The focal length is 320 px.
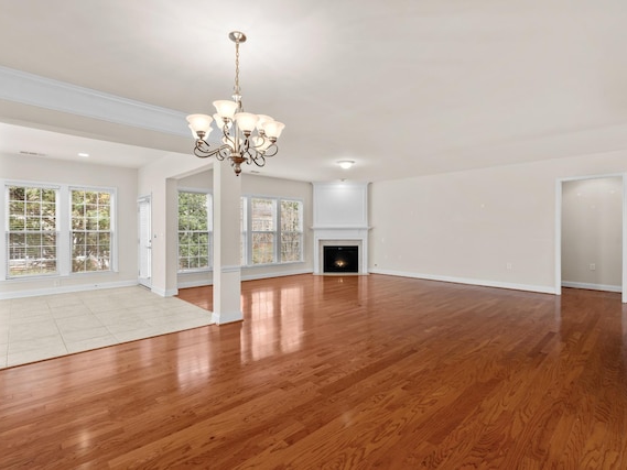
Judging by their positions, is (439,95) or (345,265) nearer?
(439,95)

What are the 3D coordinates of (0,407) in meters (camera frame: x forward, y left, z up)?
(2.33, 2.23, -1.23)

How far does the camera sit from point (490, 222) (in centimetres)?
684

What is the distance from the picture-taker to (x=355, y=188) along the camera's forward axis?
9142 millimetres

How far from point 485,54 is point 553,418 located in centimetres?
271

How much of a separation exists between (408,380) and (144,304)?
461 centimetres

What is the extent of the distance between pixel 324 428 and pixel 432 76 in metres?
2.97

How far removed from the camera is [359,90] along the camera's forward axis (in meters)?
3.15

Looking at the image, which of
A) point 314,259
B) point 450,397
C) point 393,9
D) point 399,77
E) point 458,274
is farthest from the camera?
point 314,259

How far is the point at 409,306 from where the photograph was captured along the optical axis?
5.19 m

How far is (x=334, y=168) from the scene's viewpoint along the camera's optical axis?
7.14 metres

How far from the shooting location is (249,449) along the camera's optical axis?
185 centimetres

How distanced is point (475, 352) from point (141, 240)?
271 inches

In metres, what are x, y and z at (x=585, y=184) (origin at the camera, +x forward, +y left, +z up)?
(6.60, -5.78, 1.08)

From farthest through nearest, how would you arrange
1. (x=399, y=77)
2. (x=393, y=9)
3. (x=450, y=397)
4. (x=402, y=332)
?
(x=402, y=332) → (x=399, y=77) → (x=450, y=397) → (x=393, y=9)

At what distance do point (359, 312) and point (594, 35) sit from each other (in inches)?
156

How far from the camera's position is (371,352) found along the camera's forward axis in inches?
129

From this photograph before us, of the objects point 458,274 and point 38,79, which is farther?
point 458,274

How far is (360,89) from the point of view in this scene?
3.13 meters

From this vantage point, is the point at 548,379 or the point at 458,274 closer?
the point at 548,379

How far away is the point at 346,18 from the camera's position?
206 cm

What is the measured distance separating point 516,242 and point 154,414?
22.6 ft

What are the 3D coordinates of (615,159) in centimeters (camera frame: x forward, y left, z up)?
(537, -523, 132)
